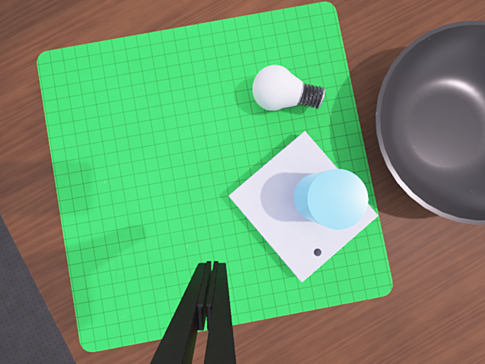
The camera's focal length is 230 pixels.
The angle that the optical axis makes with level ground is 88 degrees.
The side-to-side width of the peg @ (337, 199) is 1.4 in.
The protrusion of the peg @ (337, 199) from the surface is 1.4 in.
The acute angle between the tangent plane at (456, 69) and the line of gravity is 56 degrees.
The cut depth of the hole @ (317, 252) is 0.3 in.
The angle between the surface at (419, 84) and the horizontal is 23 degrees.
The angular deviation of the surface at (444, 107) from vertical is 90 degrees.
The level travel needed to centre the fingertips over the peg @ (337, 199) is 2.9 in.
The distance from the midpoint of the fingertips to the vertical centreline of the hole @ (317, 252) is 2.7 in.
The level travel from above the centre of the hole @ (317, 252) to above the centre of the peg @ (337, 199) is 1.6 in.
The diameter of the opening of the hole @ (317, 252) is 0.2 in.
